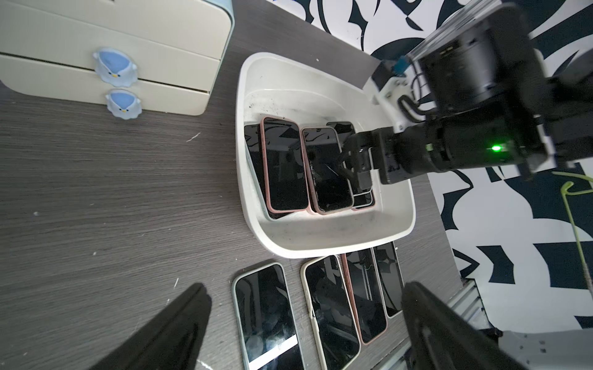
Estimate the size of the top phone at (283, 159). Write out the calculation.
Actual span ≈ 14.8 cm
Endpoints: (280, 119), (288, 211)
Apparent span = √((288 − 280)² + (211 − 119)²) = 92 px
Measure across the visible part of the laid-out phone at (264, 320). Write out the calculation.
Actual span ≈ 7.4 cm
Endpoints: (239, 326), (293, 315)
Apparent span = √((293 − 239)² + (326 − 315)²) = 55 px
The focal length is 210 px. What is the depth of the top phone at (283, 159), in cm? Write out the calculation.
Distance = focal length × actual span ÷ apparent span = 210 × 14.8 ÷ 92 = 33.8 cm
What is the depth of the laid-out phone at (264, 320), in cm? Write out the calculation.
Distance = focal length × actual span ÷ apparent span = 210 × 7.4 ÷ 55 = 28.3 cm
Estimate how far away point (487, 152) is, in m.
0.18
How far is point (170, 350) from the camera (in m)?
0.07
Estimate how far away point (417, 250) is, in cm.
51.3
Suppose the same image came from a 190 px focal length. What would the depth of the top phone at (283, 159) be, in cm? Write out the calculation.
Distance = focal length × actual span ÷ apparent span = 190 × 14.8 ÷ 92 = 30.6 cm
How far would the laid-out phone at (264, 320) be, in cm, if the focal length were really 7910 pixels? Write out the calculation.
Distance = focal length × actual span ÷ apparent span = 7910 × 7.4 ÷ 55 = 1064.3 cm
